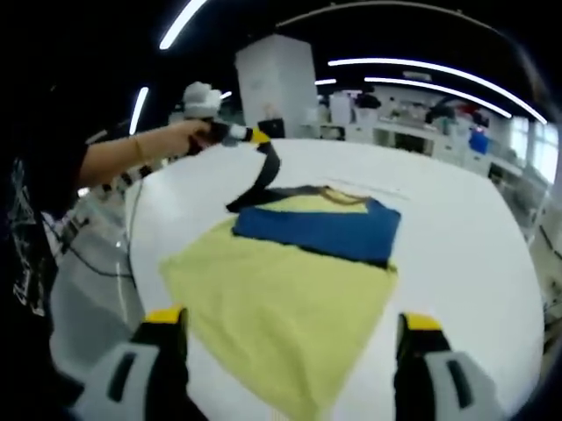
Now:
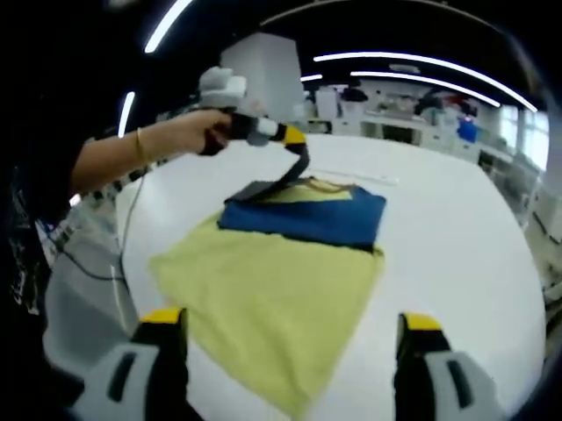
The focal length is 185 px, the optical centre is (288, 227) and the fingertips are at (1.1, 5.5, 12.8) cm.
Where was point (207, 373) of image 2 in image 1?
[216, 378]
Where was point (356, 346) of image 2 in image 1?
[368, 358]
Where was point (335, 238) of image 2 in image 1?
[351, 252]
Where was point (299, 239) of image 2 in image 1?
[314, 252]
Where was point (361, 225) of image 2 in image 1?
[376, 241]
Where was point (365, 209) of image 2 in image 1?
[380, 223]
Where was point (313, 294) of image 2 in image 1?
[327, 307]
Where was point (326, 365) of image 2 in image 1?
[338, 375]
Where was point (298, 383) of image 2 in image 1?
[310, 392]
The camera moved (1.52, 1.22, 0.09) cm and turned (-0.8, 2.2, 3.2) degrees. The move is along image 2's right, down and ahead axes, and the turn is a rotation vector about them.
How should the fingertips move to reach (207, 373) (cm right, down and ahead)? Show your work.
Match in image 1: (216, 378)
Lens distortion: too large to triangulate
Depth ≈ 14.1 cm
Right of the camera ≈ -8.9 cm
Down from the camera ≈ 16.1 cm
From the fingertips = (right, down, depth) - fingertips = (-8.9, 16.1, 14.1) - (1.1, 5.5, 12.8) = (-10.0, 10.6, 1.3) cm
Between the fingers? no
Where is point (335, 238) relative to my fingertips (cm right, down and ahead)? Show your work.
Match in image 1: (351, 252)
Lens distortion: small
With the camera's turn undone = (351, 252) rotated by (0.8, -2.2, -3.2) degrees = (344, 246)
Parallax in x = 344 - 335 = 9 px, too small to triangulate
Depth ≈ 28.1 cm
Right of the camera ≈ 7.4 cm
Down from the camera ≈ 1.7 cm
From the fingertips = (right, down, depth) - fingertips = (7.4, 1.7, 28.1) - (1.1, 5.5, 12.8) = (6.3, -3.8, 15.3) cm
Between the fingers? no
